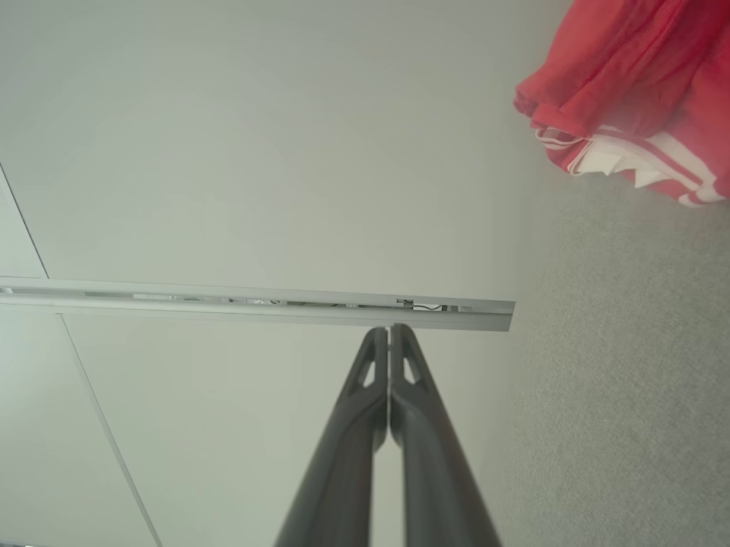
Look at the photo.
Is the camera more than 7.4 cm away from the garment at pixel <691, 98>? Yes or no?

Yes.

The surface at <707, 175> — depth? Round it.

14 cm.

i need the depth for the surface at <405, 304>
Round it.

70 cm.

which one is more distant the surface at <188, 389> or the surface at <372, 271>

The surface at <188, 389>.

